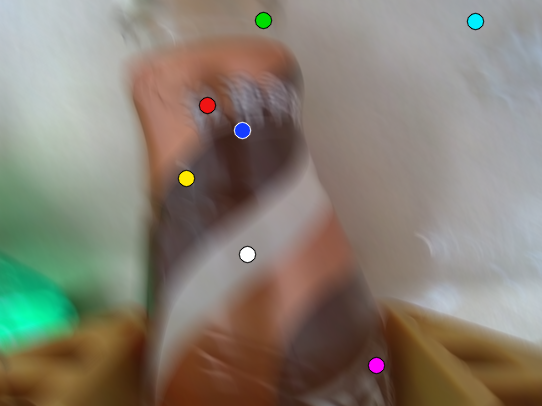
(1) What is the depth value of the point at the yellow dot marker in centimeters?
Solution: 6.3
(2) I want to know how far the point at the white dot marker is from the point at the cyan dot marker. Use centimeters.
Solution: 7.7
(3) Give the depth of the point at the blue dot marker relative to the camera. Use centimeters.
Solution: 6.3
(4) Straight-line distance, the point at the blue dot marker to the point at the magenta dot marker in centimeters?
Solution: 5.3
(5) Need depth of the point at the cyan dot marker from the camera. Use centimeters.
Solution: 7.8
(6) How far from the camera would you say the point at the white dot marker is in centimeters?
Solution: 6.0
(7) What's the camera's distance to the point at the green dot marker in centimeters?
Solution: 7.2
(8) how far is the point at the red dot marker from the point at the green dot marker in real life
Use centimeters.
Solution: 2.6
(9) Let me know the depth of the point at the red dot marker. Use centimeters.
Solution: 6.3
